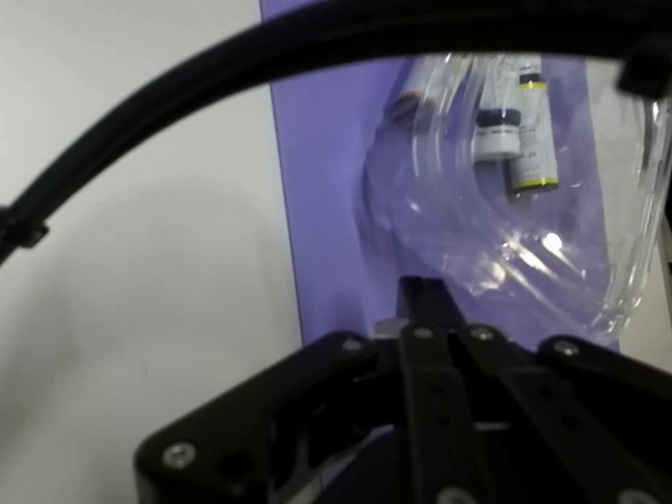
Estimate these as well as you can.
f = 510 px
1. what is distance between the spot at pixel (390, 285) and the spot at pixel (524, 391)
I need it in cm. Roughly is fine.
roughly 14 cm
2. Verify: the spot at pixel (342, 248) has smaller depth from the camera than the spot at pixel (503, 187).
yes
3. Depth to the spot at pixel (390, 285), please. I need it in cm. Roughly is fine.
Roughly 23 cm.
4. Depth of the spot at pixel (524, 391) from the viewer (cm)? Roughly is fine.
Approximately 10 cm.
5. For this image, is the spot at pixel (93, 192) less than 8.1 cm away from the camera?
no
